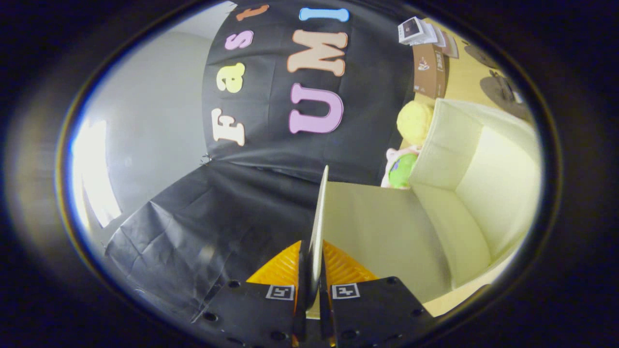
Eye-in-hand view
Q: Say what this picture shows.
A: A fisheye view shows a gripper with orange fingers holding a thin panel of an open cream-coloured box, near black sheeting with colourful letters reading "Fast UMI" and some soft-looking toys.
Q: Please tell me the depth of point (x=232, y=250) as seen from the camera. Measure in metres.
A: ~0.465 m
Q: So how far away from us is the point at (x=411, y=140) in this picture? Measure in metres.
A: ~0.427 m
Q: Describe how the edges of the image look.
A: Dark and blurry, with a rounded vignette
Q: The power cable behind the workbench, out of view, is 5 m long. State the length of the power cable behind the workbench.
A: 5 m
